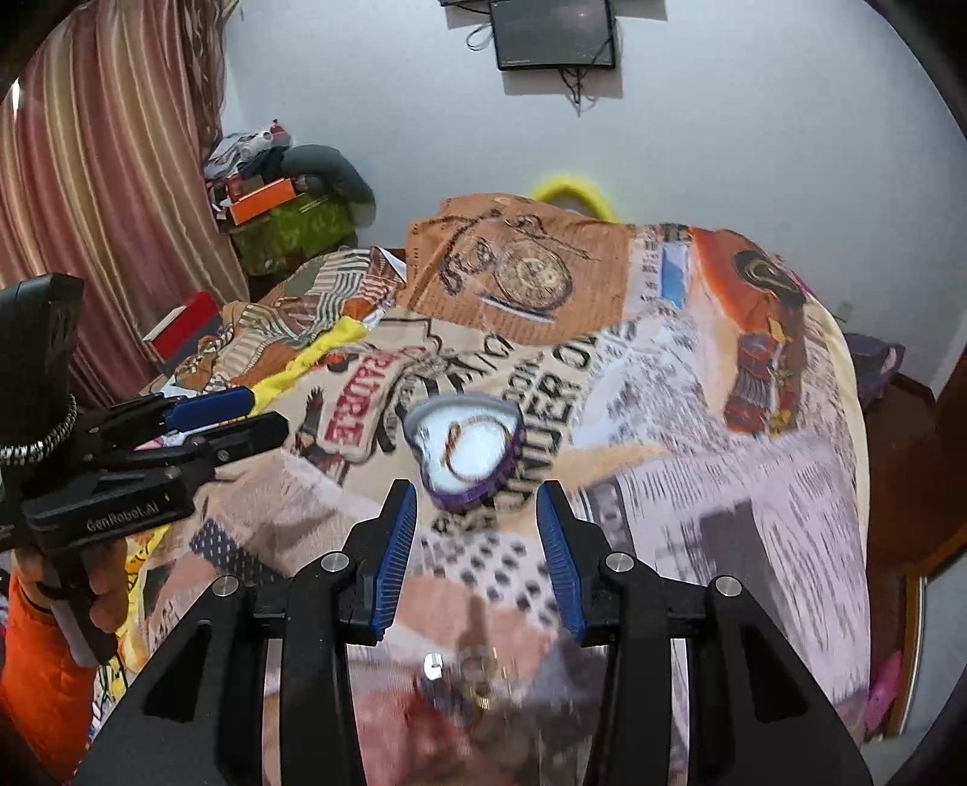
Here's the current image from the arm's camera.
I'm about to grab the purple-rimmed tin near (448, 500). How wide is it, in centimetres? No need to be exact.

~9 cm

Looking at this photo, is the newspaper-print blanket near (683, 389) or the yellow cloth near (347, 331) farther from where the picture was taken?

The yellow cloth

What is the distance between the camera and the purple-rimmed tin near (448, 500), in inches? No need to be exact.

~11 in

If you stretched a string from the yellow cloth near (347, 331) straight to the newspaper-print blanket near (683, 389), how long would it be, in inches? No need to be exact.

~20 in

